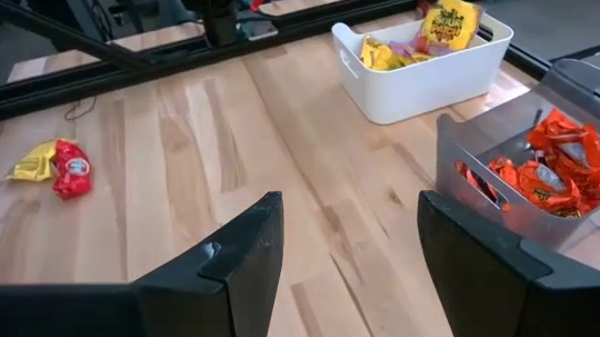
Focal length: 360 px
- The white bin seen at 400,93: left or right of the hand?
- right
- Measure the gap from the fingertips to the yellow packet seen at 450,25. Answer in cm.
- about 40.9 cm
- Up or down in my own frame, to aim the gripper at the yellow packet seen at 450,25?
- up
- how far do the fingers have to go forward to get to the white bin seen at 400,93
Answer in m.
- about 0.312 m
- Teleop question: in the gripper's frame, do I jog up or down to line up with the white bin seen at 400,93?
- down
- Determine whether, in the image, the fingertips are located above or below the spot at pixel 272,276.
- above
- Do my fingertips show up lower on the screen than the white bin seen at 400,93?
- yes
